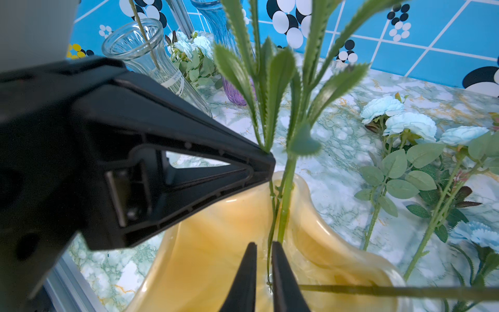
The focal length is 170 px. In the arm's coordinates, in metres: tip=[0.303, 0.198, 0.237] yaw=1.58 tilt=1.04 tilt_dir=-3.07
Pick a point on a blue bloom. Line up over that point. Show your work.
Blue bloom: at (387, 105)
Going straight down, the gripper lands at: (274, 266)
Gap right in the picture ≈ 0.235 m
Gap up in the picture ≈ 0.254 m
Picture right, in the arm's axes = (cos(yaw), sin(yaw)) = (cos(1.58), sin(1.58)) = (-0.009, 1.000)
Picture up, in the arm's axes = (-sin(yaw), cos(yaw)) = (-1.000, -0.009)
Move = gap right × picture right + gap up × picture up = 0.235 × (-0.009, 1.000) + 0.254 × (-1.000, -0.009) = (-0.256, 0.233) m
Goal = tip + move = (0.303, 0.198) + (-0.256, 0.233) = (0.047, 0.431) m
Length of the move = √((-0.256)² + 0.233²) = 0.346 m
Lined up before the move (within 0.02 m)? 0.346 ≥ 0.02, so no
